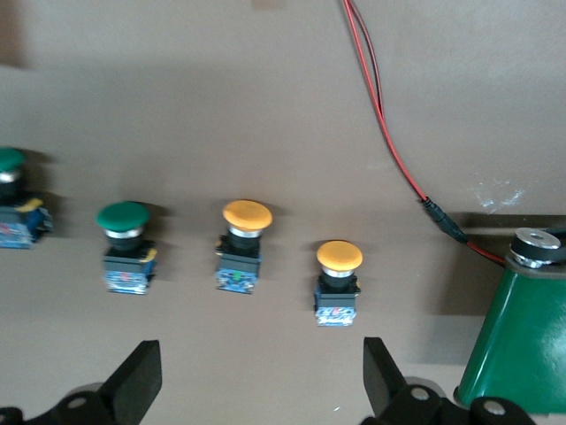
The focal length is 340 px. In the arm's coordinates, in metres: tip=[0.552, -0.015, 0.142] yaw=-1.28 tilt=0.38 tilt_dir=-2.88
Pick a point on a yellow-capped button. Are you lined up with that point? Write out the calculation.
Yellow-capped button: pixel (248, 216)
Spot straight below the gripper: (275, 209)
Gap right in the picture ≈ -0.019 m
Gap up in the picture ≈ 0.006 m (measured parallel to the ground, though from here the point appears below the landing spot)
Picture right, in the arm's axes = (cos(yaw), sin(yaw)) = (cos(-1.28), sin(-1.28)) = (0.287, -0.958)
Picture up, in the arm's axes = (-sin(yaw), cos(yaw)) = (0.958, 0.287)
Move = gap right × picture right + gap up × picture up = -0.019 × (0.287, -0.958) + 0.006 × (0.958, 0.287) = (0.000, 0.020) m
New position = tip + move = (0.552, -0.015) + (0.000, 0.020) = (0.552, 0.005) m
Length of the move = √(0.000² + 0.020²) = 0.02000 m
Lined up (within 0.02 m)? 0.02000 ≥ 0.02, so no
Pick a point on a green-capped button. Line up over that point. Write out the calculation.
Green-capped button: pixel (122, 216)
Spot straight below the gripper: (275, 209)
Gap right in the picture ≈ -0.123 m
Gap up in the picture ≈ 0.007 m (measured parallel to the ground, though from here the point appears below the landing spot)
Picture right, in the arm's axes = (cos(yaw), sin(yaw)) = (cos(-1.28), sin(-1.28)) = (0.287, -0.958)
Picture up, in the arm's axes = (-sin(yaw), cos(yaw)) = (0.958, 0.287)
Move = gap right × picture right + gap up × picture up = -0.123 × (0.287, -0.958) + 0.007 × (0.958, 0.287) = (-0.029, 0.120) m
New position = tip + move = (0.552, -0.015) + (-0.029, 0.120) = (0.523, 0.105) m
Length of the move = √((-0.029)² + 0.120²) = 0.123 m
Lined up before moving (within 0.02 m)? 0.123 ≥ 0.02, so no
